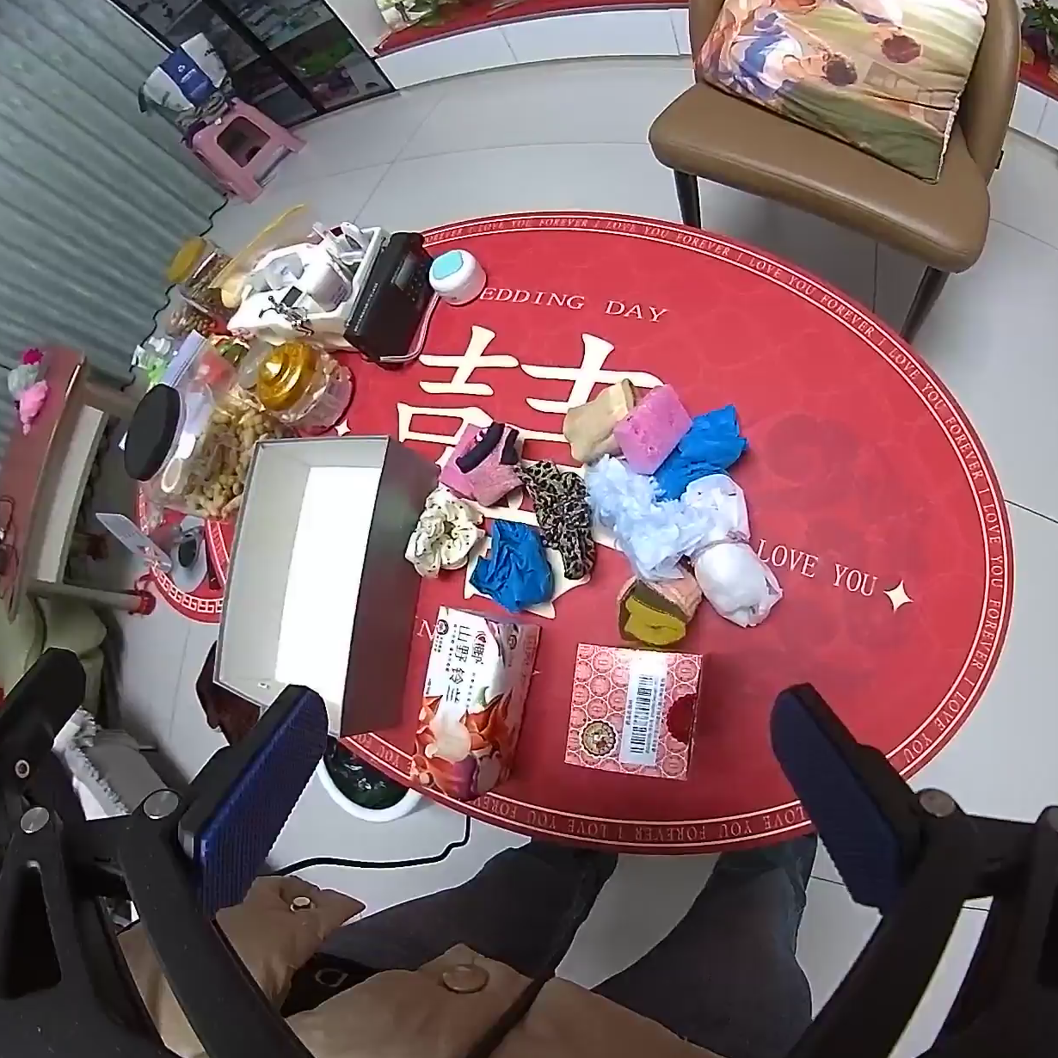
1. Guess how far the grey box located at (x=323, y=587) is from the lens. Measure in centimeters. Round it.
57 centimeters
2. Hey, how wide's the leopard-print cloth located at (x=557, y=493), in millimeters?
47 millimeters
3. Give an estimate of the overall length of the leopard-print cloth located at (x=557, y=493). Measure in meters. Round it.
0.11 meters
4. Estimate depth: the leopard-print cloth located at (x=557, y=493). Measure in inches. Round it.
18 inches
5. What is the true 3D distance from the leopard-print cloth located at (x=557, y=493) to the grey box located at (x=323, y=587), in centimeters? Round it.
30 centimeters
